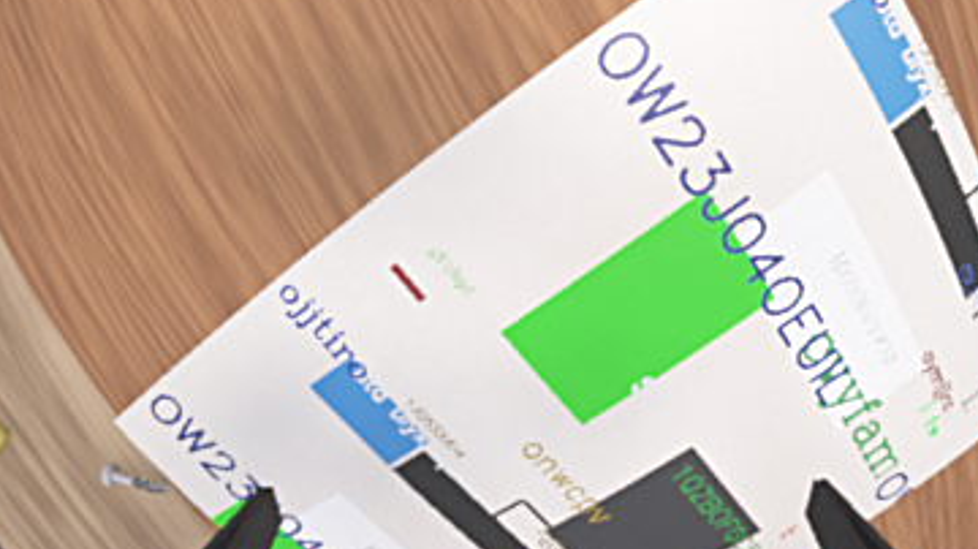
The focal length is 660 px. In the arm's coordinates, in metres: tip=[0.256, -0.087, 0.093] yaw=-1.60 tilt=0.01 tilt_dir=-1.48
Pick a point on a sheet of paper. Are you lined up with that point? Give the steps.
Sheet of paper: pixel (623, 330)
Where the gripper would land: (536, 303)
Offset right in the picture ≈ 0.025 m
Offset up in the picture ≈ -0.010 m
Picture right, in the arm's axes = (cos(yaw), sin(yaw)) = (cos(-1.60), sin(-1.60)) = (-0.029, -1.000)
Picture up, in the arm's axes = (-sin(yaw), cos(yaw)) = (1.000, -0.029)
Move = offset right × picture right + offset up × picture up = 0.025 × (-0.029, -1.000) + (-0.010) × (1.000, -0.029) = (-0.011, -0.025) m
Target = tip + move = (0.256, -0.087) + (-0.011, -0.025) = (0.245, -0.112) m
Length of the move = √((-0.011)² + (-0.025)²) = 0.027 m
Lined up (within 0.02 m)? 0.027 ≥ 0.02, so no
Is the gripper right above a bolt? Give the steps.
Bolt: pixel (115, 474)
Where the gripper would land: (536, 303)
Offset right in the picture ≈ -0.163 m
Offset up in the picture ≈ -0.072 m
Picture right, in the arm's axes = (cos(yaw), sin(yaw)) = (cos(-1.60), sin(-1.60)) = (-0.029, -1.000)
Picture up, in the arm's axes = (-sin(yaw), cos(yaw)) = (1.000, -0.029)
Move = offset right × picture right + offset up × picture up = -0.163 × (-0.029, -1.000) + (-0.072) × (1.000, -0.029) = (-0.067, 0.165) m
Target = tip + move = (0.256, -0.087) + (-0.067, 0.165) = (0.189, 0.078) m
Length of the move = √((-0.067)² + 0.165²) = 0.178 m
Lined up (within 0.02 m)? 0.178 ≥ 0.02, so no
